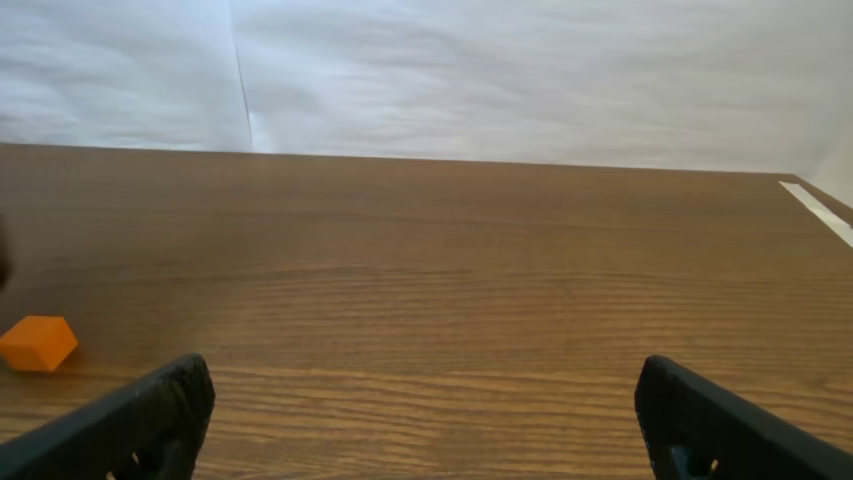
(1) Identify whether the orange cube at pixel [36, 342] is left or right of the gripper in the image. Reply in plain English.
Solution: Confirmed: left.
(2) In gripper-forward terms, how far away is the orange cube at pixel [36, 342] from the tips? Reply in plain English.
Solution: 11.6cm ahead.
